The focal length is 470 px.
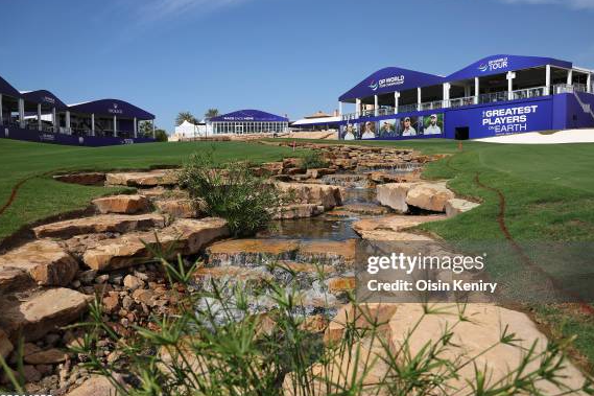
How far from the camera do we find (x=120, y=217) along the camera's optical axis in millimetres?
8463

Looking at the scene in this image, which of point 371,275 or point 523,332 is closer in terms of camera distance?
point 523,332

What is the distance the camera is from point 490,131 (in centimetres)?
3792

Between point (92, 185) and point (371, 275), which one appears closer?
point (371, 275)

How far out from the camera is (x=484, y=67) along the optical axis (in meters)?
39.7

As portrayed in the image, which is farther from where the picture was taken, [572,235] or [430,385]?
[572,235]

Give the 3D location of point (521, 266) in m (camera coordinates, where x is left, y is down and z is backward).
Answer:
(-2.42, 0.74, -5.10)

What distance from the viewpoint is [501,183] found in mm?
9591

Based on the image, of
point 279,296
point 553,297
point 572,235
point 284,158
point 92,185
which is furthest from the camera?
point 284,158

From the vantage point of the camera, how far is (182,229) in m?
7.76

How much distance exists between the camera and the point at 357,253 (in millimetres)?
6366

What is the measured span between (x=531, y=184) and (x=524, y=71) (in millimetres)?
36925

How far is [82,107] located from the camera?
52708 millimetres

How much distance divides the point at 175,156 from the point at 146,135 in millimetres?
59032

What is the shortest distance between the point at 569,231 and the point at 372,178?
10287 millimetres

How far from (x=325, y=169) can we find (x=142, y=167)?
6964mm

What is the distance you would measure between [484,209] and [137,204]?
256 inches

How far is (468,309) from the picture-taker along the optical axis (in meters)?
4.35

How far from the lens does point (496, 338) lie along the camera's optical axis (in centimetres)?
371

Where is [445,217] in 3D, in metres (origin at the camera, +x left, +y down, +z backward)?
(-2.61, 0.35, -8.32)

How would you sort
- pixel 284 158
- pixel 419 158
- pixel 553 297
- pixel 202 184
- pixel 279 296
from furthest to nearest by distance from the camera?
1. pixel 419 158
2. pixel 284 158
3. pixel 202 184
4. pixel 553 297
5. pixel 279 296

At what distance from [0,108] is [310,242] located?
1462 inches

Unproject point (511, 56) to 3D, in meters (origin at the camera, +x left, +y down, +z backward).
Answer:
(-17.02, -11.21, -37.64)
